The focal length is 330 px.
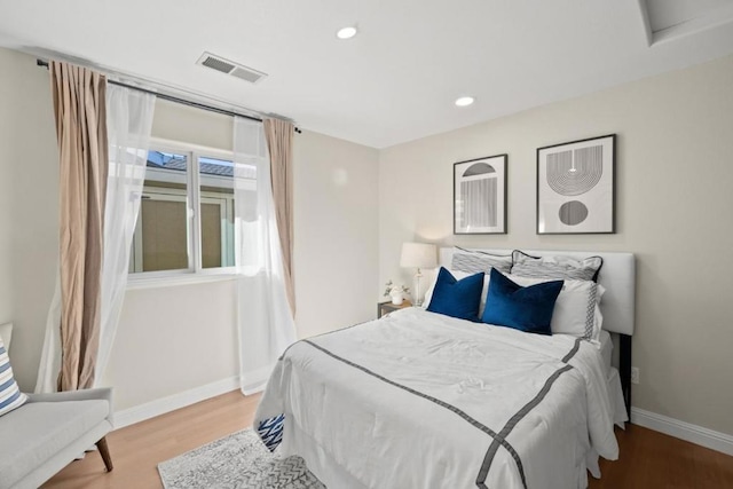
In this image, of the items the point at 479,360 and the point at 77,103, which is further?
the point at 77,103

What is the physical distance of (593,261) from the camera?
2.47 meters

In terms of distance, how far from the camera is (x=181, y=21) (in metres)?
1.73

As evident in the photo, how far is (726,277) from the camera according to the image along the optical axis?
207 cm

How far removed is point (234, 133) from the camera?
114 inches

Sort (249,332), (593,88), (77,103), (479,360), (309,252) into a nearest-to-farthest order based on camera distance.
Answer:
(479,360) < (77,103) < (593,88) < (249,332) < (309,252)

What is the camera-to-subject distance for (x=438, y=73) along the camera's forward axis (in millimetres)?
2289

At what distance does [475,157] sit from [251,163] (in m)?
2.16

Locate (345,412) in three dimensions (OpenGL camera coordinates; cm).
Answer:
(-10, -77, -151)

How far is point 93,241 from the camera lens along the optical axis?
2162 mm

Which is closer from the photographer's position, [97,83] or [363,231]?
[97,83]

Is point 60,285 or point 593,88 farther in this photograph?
point 593,88

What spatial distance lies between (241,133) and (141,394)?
7.38 ft

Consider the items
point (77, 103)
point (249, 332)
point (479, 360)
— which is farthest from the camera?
point (249, 332)

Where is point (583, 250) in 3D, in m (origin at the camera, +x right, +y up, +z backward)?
(1.74, -0.05, -2.63)

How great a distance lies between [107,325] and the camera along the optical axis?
224cm

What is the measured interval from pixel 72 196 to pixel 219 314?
137cm

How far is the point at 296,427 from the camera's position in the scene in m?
1.95

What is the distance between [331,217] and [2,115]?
253cm

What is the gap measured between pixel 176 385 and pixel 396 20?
3.02 metres

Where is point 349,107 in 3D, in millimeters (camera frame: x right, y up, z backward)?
(-145, 1200, -2871)

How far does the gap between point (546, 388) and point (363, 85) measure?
2234 millimetres

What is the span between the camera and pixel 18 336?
78.8 inches
